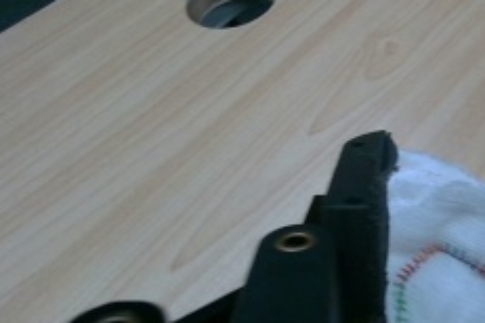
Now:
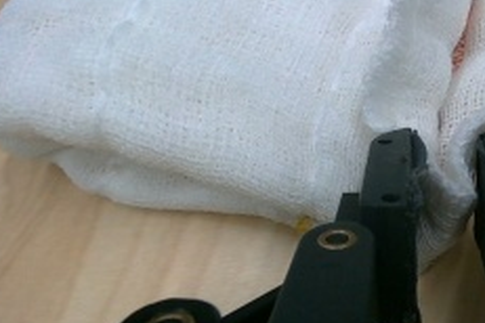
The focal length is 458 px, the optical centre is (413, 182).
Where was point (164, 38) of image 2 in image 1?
out of view
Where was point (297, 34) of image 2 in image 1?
out of view
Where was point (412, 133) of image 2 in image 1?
moved
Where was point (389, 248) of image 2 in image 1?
on the gripper
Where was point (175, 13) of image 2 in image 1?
out of view
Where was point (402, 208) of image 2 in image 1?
on the gripper
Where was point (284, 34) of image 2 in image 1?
out of view
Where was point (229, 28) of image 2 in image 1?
out of view
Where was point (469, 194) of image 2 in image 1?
moved
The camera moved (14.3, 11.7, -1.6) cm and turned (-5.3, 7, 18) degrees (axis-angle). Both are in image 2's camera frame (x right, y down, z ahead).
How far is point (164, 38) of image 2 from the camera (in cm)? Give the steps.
Match in image 1: out of view, so can't triangulate
Depth ≈ 10.3 cm
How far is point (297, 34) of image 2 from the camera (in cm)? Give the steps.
Match in image 1: out of view, so can't triangulate
Depth ≈ 10.4 cm
